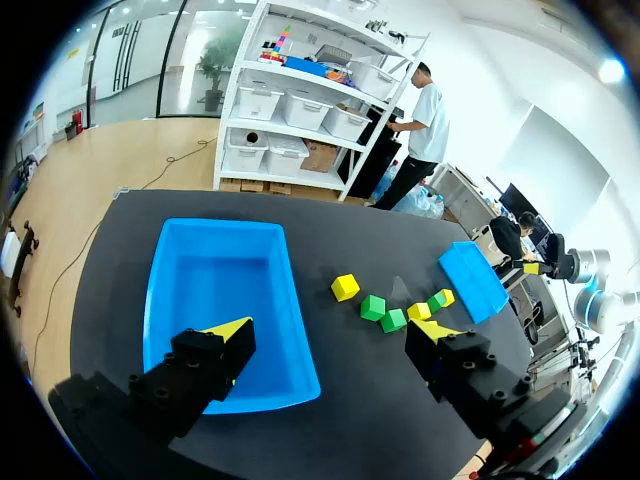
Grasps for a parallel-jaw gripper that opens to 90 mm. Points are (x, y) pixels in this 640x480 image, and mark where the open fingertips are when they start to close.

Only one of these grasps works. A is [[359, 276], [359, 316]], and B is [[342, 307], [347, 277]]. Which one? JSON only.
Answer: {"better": "B", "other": "slips"}

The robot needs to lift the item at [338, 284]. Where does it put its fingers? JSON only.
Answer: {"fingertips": [[340, 311], [341, 271]]}

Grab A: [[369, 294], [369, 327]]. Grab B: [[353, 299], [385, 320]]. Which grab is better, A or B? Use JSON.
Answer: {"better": "A", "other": "blocked"}

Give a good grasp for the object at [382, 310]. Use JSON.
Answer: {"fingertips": [[368, 293], [370, 329]]}

